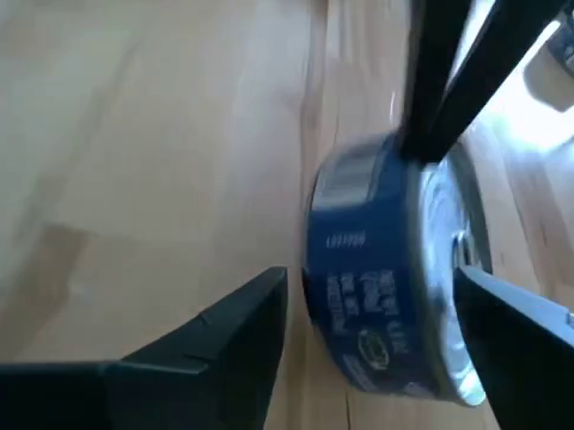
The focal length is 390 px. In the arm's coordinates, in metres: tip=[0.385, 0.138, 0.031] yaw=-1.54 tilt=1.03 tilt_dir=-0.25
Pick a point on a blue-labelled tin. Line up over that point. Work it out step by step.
Blue-labelled tin: pixel (386, 243)
Going straight down, the gripper lands at: (377, 281)
Error right in the image ≈ -0.010 m (measured parallel to the ground, though from here the point appears right of the landing spot)
Error up in the image ≈ -0.002 m
Image right, in the arm's axes = (cos(yaw), sin(yaw)) = (cos(-1.54), sin(-1.54)) = (0.031, -1.000)
Image up, in the arm's axes = (-sin(yaw), cos(yaw)) = (1.000, 0.031)
Move = error right × image right + error up × image up = -0.010 × (0.031, -1.000) + (-0.002) × (1.000, 0.031) = (-0.002, 0.010) m
Target = tip + move = (0.385, 0.138) + (-0.002, 0.010) = (0.383, 0.148) m
Length of the move = √((-0.002)² + 0.010²) = 0.010 m
Lined up before the move (within 0.02 m)? 0.010 < 0.02, so yes
